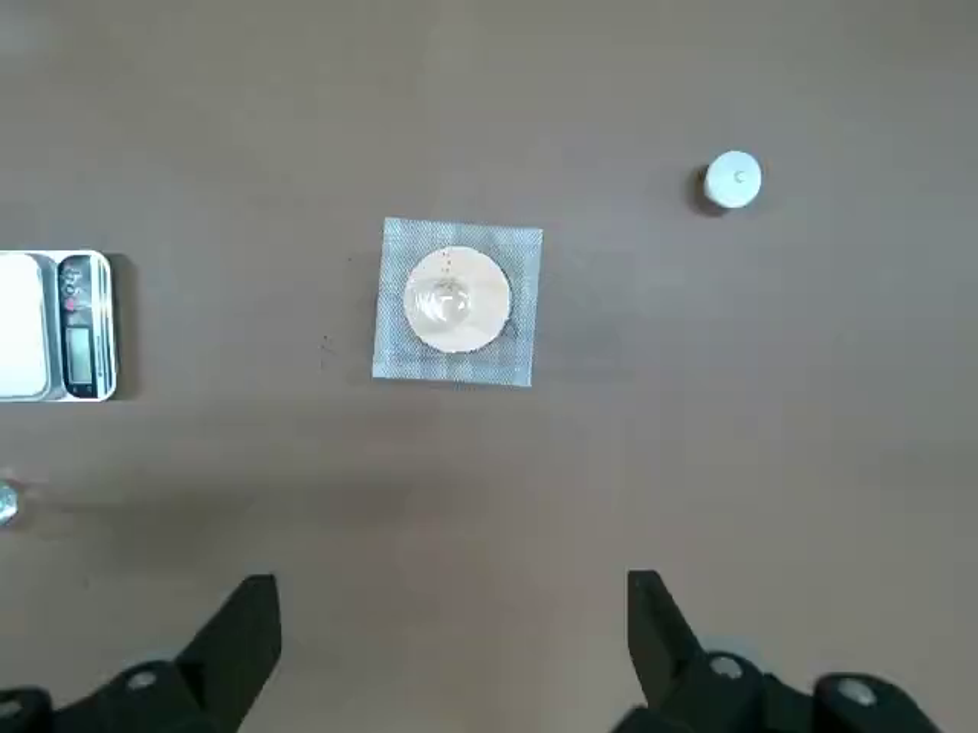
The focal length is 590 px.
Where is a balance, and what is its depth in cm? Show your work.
Location: (55, 293)
Endpoints: (58, 251), (58, 400)
Size in the image = 400 - 251 = 149 px
Actual size ≈ 14.6 cm
Distance from the camera = focal length × actual size / size in the image = 590 × 14.6 / 149 = 57.8 cm
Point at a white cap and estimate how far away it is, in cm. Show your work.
Location: (731, 184)
Endpoints: (733, 151), (733, 208)
Size in the image = 208 - 151 = 57 px
Actual size ≈ 5.1 cm
Distance from the camera = focal length × actual size / size in the image = 590 × 5.1 / 57 = 52.8 cm
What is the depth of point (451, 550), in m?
0.61
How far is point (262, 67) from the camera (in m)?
0.58
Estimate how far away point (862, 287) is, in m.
0.59
